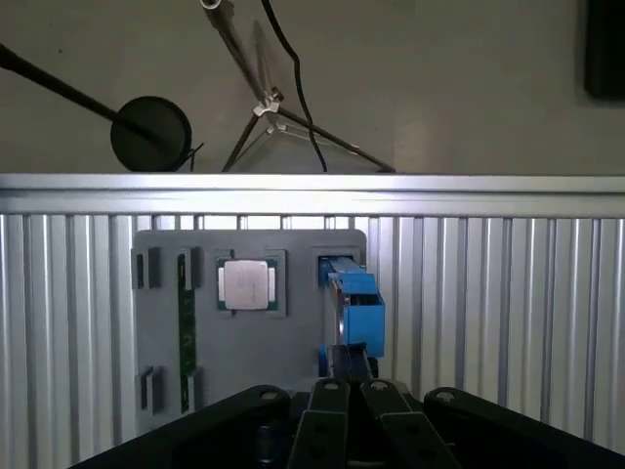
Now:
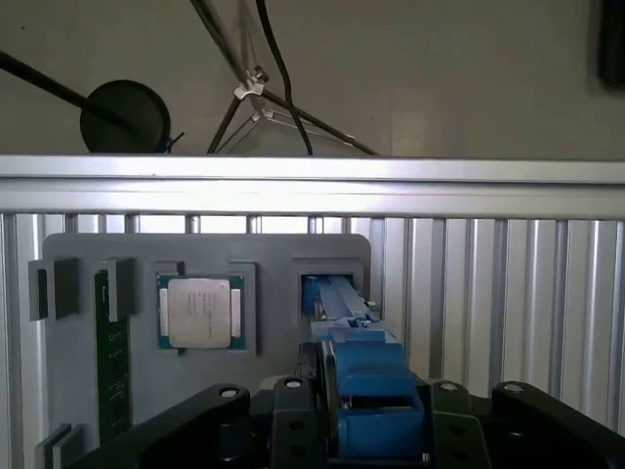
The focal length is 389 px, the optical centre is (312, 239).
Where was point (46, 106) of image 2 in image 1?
[80, 119]
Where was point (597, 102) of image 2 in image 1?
[584, 113]
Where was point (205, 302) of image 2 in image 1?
[250, 277]
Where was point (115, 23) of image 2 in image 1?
[142, 45]
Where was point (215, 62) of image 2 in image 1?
[232, 78]
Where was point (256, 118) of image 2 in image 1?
[270, 131]
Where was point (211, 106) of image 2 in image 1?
[229, 118]
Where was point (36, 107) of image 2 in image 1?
[71, 121]
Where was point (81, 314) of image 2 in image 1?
[161, 286]
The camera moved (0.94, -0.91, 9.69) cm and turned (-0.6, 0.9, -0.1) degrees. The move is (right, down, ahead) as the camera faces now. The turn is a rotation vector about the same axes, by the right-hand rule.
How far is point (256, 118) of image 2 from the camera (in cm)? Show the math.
Match in image 1: (270, 131)
Lens distortion: small
Without the rotation = (270, 131) rotated by (0.6, -0.9, 0.1) degrees = (264, 126)
Parallax in x = 264 - 256 = 8 px, too small to triangulate
Estimated depth ~ 100.8 cm
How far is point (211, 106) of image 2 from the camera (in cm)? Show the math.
Match in image 1: (229, 118)
Lens distortion: small
Without the rotation = (229, 118) rotated by (0.6, -0.9, 0.1) degrees = (223, 113)
Parallax in x = 223 - 211 = 12 px
Pixels from centre = 223 - 312 = -89 px
Depth = (focal length * move right - pixels from centre * move ahead) / parallax = (389 * 0.94 - (-89) * 9.69) / 12 = (365.66 - (-862.41)) / 12 = 1228.07 / 12 = 102.3 cm
